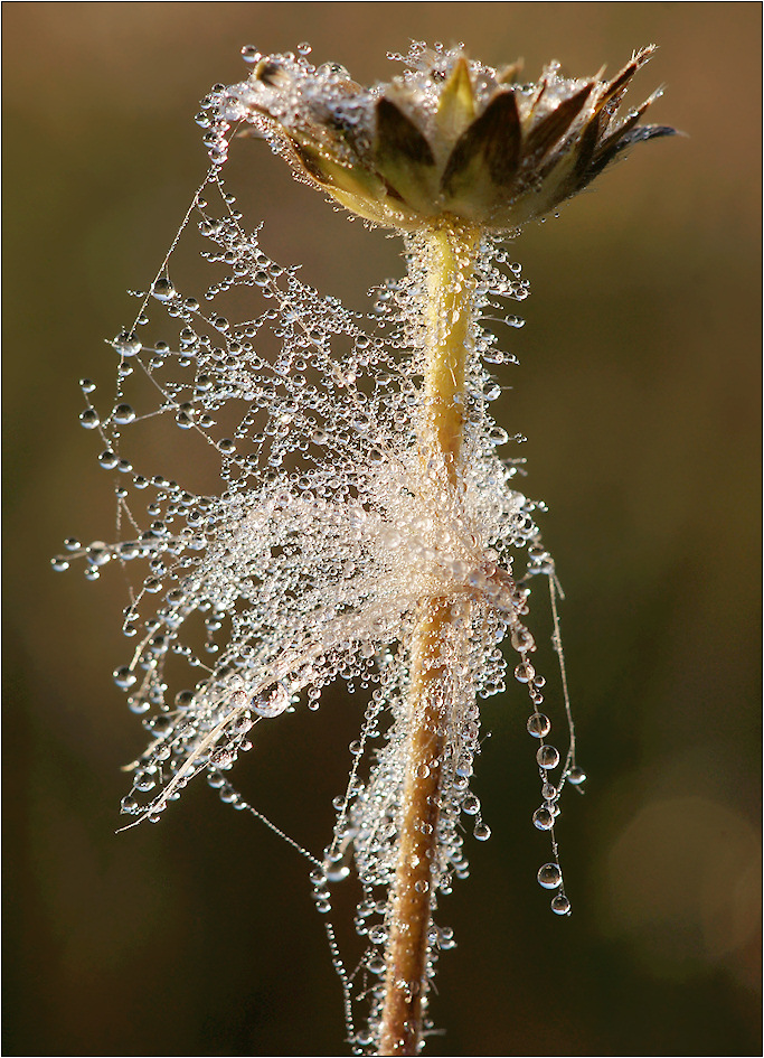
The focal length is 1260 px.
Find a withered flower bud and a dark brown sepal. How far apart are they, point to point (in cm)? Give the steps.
Withered flower bud: pixel (442, 137), depth ≈ 4.1 cm
Dark brown sepal: pixel (489, 143), depth ≈ 4.1 cm
Difference in the image plane ≈ 0.2 cm
Depth difference = 4.1 - 4.1 = 0.0 cm
Straight-line distance = sqrt(difference in the image plane^2 + depth difference^2) = sqrt(0.2^2 + 0.0^2) = 0.2 cm
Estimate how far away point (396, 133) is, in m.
0.04
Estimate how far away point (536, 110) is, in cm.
4.2
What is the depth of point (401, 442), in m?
0.05
